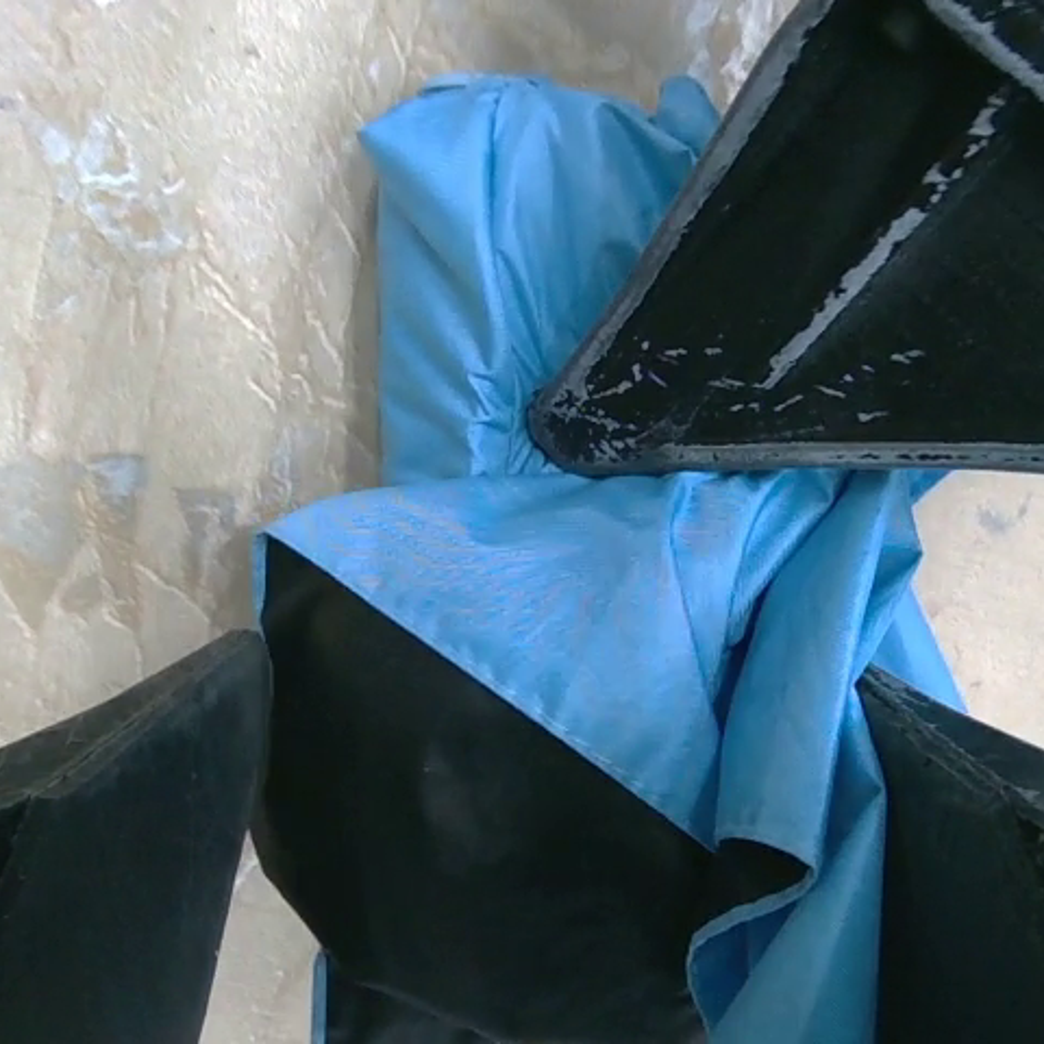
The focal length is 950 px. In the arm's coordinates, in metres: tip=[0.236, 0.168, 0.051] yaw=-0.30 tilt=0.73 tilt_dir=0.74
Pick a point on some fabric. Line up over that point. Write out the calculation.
Fabric: pixel (675, 607)
Where the gripper would land: (524, 702)
Gap right in the image ≈ 0.011 m
Gap up in the image ≈ 0.020 m
Image right, in the arm's axes = (cos(yaw), sin(yaw)) = (cos(-0.30), sin(-0.30)) = (0.955, -0.296)
Image up, in the arm's axes = (-sin(yaw), cos(yaw)) = (0.296, 0.955)
Move = gap right × image right + gap up × image up = 0.011 × (0.955, -0.296) + 0.020 × (0.296, 0.955) = (0.016, 0.016) m
New position = tip + move = (0.236, 0.168) + (0.016, 0.016) = (0.252, 0.184) m
Distance to move = √(0.016² + 0.016²) = 0.023 m
Lined up before the move (within 0.02 m)? 0.023 ≥ 0.02, so no
